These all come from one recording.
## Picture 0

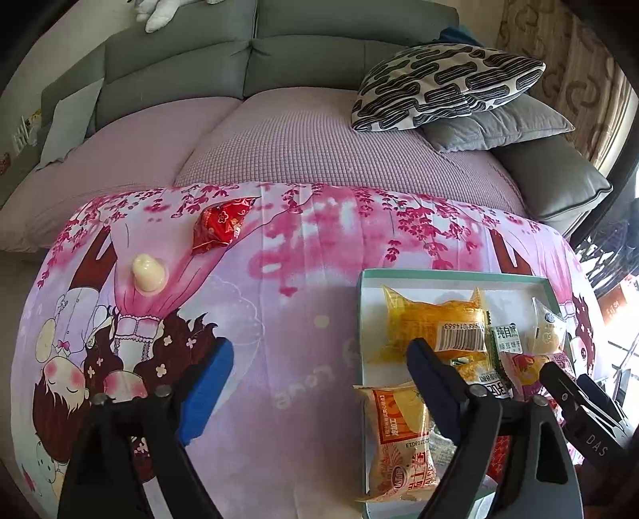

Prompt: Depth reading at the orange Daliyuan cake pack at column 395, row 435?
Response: 127 millimeters

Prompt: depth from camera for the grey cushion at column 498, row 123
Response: 335 millimeters

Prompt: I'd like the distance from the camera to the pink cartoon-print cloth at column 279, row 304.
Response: 234 millimeters

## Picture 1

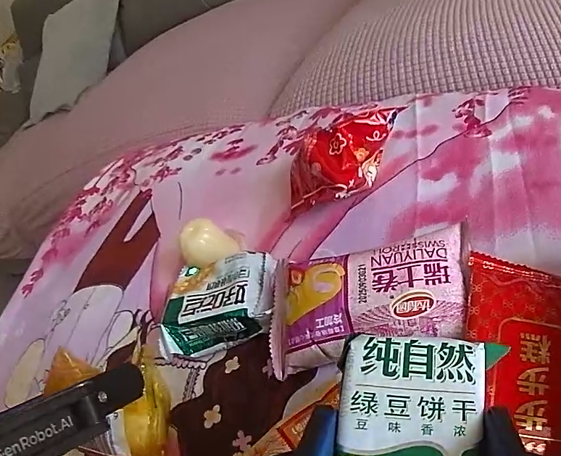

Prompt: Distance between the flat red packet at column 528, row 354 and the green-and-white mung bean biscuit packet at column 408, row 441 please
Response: 85 millimeters

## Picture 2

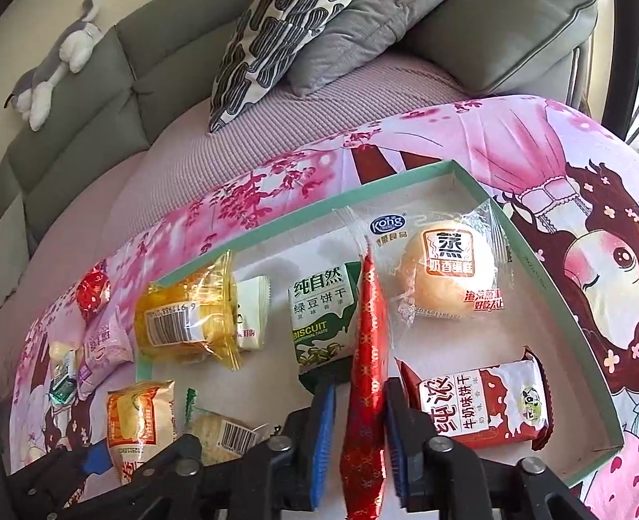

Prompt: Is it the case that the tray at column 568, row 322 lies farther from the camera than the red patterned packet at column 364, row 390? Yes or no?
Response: Yes

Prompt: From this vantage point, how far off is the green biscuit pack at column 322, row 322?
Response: 172 millimeters

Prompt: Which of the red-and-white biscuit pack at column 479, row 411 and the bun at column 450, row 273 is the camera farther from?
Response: The bun

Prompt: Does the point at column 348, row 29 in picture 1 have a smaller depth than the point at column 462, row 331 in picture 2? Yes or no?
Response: No

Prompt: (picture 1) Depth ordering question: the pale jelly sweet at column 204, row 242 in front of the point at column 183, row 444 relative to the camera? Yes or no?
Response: No

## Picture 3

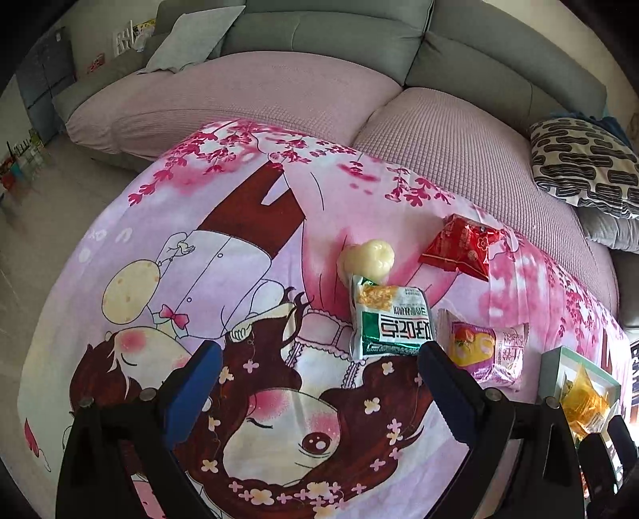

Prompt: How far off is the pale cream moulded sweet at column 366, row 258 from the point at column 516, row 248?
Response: 226 millimeters

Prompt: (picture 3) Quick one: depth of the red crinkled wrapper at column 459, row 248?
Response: 191 millimeters

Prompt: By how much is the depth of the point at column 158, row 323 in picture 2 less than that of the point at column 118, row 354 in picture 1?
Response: 117 millimeters

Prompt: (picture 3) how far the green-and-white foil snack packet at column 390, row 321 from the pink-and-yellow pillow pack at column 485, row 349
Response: 83 millimeters

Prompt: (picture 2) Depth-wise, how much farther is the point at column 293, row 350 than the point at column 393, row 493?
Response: 75 millimeters

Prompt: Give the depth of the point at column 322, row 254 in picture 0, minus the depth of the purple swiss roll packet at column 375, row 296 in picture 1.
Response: 78 millimeters

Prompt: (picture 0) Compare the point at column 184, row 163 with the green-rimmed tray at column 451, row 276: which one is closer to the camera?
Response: The green-rimmed tray at column 451, row 276

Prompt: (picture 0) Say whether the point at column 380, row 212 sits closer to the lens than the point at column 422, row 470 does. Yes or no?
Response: No

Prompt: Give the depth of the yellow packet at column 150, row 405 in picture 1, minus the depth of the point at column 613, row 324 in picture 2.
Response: 98 millimeters

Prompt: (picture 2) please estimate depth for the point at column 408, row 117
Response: 327 millimeters

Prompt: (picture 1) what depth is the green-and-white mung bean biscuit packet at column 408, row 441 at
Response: 96 millimeters

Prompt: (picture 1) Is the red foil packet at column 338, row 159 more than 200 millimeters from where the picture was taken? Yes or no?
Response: Yes

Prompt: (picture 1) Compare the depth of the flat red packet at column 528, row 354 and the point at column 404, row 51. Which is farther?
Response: The point at column 404, row 51

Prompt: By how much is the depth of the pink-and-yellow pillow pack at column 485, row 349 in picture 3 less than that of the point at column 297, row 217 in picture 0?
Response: 146 millimeters

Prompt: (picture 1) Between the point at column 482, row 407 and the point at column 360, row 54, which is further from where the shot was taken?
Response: The point at column 360, row 54

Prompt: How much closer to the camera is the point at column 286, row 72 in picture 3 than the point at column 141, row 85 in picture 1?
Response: 320 millimeters

